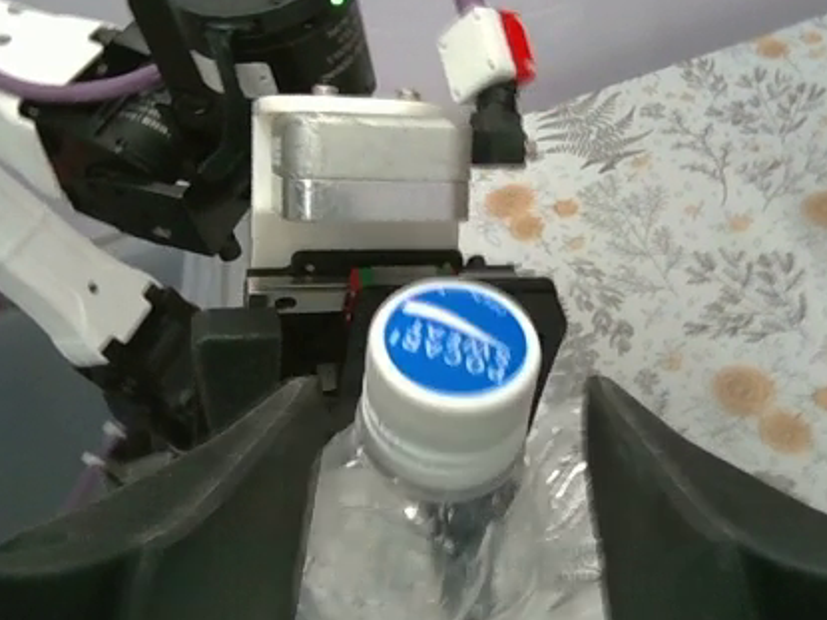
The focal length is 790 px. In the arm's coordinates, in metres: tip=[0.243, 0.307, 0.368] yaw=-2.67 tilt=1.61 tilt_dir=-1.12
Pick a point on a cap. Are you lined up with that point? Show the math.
Cap: pixel (455, 353)
Going straight down, the gripper lands at: (451, 394)
Gap right in the picture ≈ 0.006 m
Gap up in the picture ≈ -0.005 m (measured in the arm's xy plane; from this camera angle, the point appears above the landing spot)
Picture right, in the arm's axes = (cos(yaw), sin(yaw)) = (cos(-2.67), sin(-2.67)) = (-0.891, -0.454)
Picture up, in the arm's axes = (-sin(yaw), cos(yaw)) = (0.454, -0.891)
Move = gap right × picture right + gap up × picture up = 0.006 × (-0.891, -0.454) + (-0.005) × (0.454, -0.891) = (-0.008, 0.002) m
New position = tip + move = (0.243, 0.307) + (-0.008, 0.002) = (0.235, 0.309) m
Length of the move = √((-0.008)² + 0.002²) = 0.008 m
Lined up (within 0.02 m)? 0.008 < 0.02, so yes
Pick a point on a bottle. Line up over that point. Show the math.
Bottle: pixel (425, 535)
Going straight down, the gripper lands at: (451, 394)
Gap right in the picture ≈ -0.010 m
Gap up in the picture ≈ -0.021 m
Picture right, in the arm's axes = (cos(yaw), sin(yaw)) = (cos(-2.67), sin(-2.67)) = (-0.891, -0.454)
Picture up, in the arm's axes = (-sin(yaw), cos(yaw)) = (0.454, -0.891)
Move = gap right × picture right + gap up × picture up = -0.010 × (-0.891, -0.454) + (-0.021) × (0.454, -0.891) = (-0.001, 0.023) m
New position = tip + move = (0.243, 0.307) + (-0.001, 0.023) = (0.242, 0.330) m
Length of the move = √((-0.001)² + 0.023²) = 0.023 m
Lined up before moving (within 0.02 m)? 0.023 ≥ 0.02, so no
